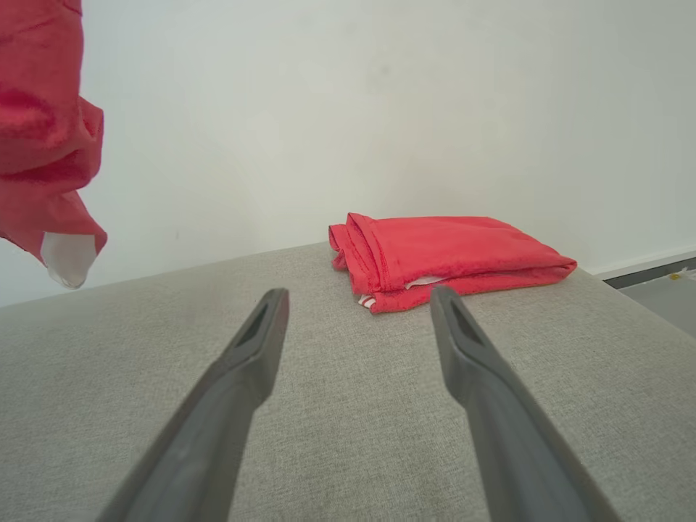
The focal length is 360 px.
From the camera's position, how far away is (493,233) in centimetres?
37.2

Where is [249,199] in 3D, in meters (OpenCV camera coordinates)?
(-0.162, -0.102, 0.607)

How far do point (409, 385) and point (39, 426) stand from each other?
25.0 centimetres

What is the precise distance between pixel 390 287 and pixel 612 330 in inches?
7.16

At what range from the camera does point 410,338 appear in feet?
0.89

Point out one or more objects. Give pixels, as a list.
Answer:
- hanging garment [2, 123]

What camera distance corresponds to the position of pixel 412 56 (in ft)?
1.86

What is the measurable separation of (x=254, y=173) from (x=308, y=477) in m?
0.50

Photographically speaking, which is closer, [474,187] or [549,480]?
[549,480]

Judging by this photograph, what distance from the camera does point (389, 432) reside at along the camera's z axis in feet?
0.67

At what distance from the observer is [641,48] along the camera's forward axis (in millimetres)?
613

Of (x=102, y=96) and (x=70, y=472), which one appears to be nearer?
(x=70, y=472)

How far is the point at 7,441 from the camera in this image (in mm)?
225

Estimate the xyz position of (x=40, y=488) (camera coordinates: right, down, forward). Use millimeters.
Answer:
(-176, 130, 195)

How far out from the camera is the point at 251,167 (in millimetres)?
590

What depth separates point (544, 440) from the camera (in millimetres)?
58

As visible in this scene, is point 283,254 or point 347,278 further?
point 283,254

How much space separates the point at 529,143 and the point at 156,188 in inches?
25.52
